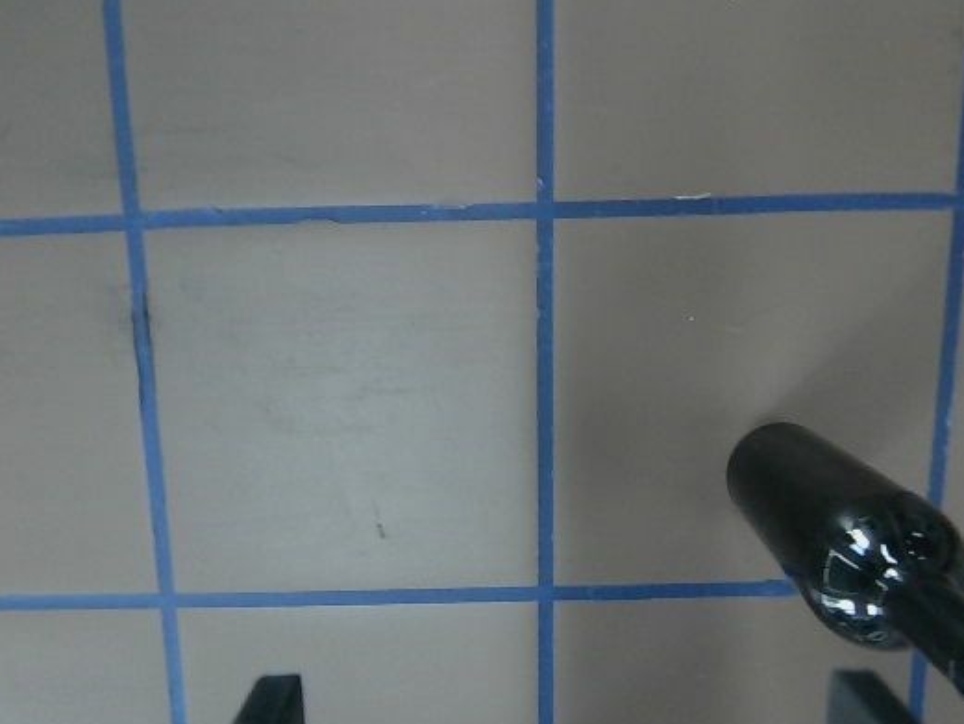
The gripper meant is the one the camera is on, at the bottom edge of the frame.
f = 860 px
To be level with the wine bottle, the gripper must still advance 195 mm.
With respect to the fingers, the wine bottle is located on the right.
